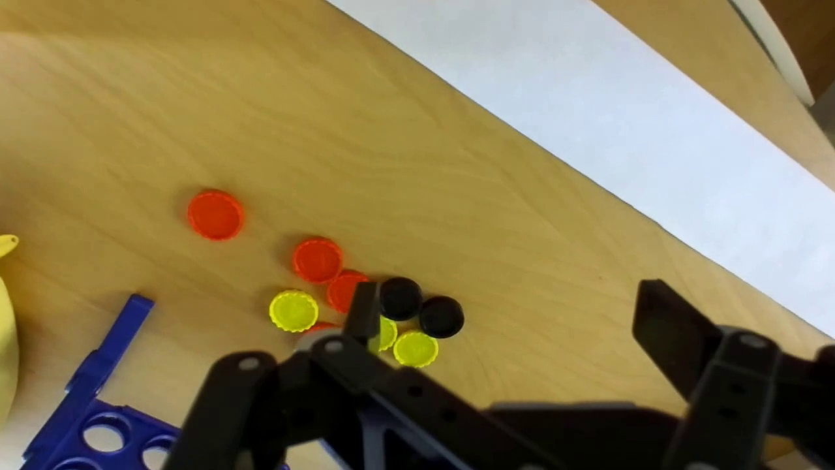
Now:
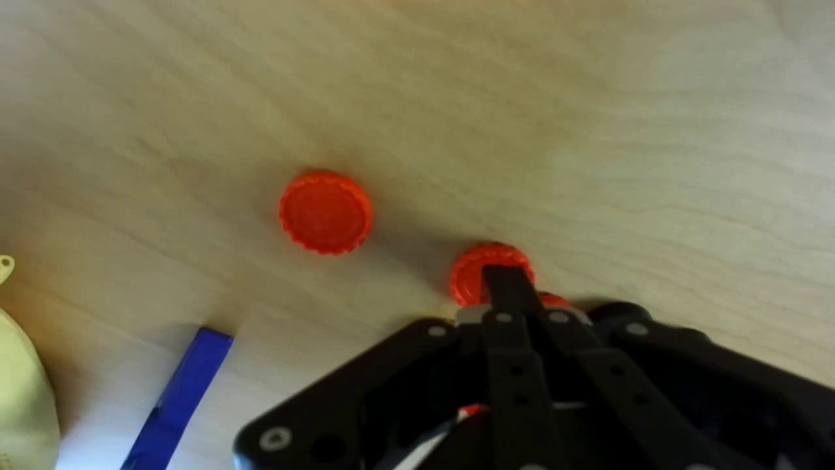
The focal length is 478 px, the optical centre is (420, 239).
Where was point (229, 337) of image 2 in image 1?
[152, 301]
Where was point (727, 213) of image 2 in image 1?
[444, 221]
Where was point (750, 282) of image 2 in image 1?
[470, 264]
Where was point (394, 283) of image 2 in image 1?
[260, 262]
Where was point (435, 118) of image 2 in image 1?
[276, 163]
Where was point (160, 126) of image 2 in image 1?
[121, 162]
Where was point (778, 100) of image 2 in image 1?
[449, 160]
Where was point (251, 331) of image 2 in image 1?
[168, 297]
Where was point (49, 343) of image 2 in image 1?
[25, 305]
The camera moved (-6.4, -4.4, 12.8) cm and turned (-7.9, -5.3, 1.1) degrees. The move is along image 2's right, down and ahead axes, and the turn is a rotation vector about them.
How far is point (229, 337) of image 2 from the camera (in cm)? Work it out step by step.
Same point in image 1: (152, 301)
Lens distortion: small
Corrected for the turn = (152, 301) rotated by (7.9, 5.3, -1.1) degrees = (210, 238)
Shift in y = 238 − 337 = -99 px
Pixels from centre = 238 − 239 = -1 px
Depth = (focal length × move down − pixels from centre × move ahead) ÷ shift = (478 × (-4.4) − (-1) × 12.8) ÷ (-99) = (-2103.2 − (-12.8)) ÷ (-99) = -2090.4 ÷ (-99) = 21.1 cm
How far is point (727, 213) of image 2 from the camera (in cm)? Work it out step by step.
Same point in image 1: (444, 221)
Lens distortion: small
Corrected for the turn = (444, 221) rotated by (7.9, 5.3, -1.1) degrees = (488, 153)
Shift in x = 488 − 727 = -239 px
Pixels from centre = 488 − 420 = 68 px
Depth = (focal length × move right − pixels from centre × move ahead) ÷ shift = (478 × (-6.4) − 68 × 12.8) ÷ (-239) = (-3059.2 − 870.4) ÷ (-239) = -3929.6 ÷ (-239) = 16.4 cm
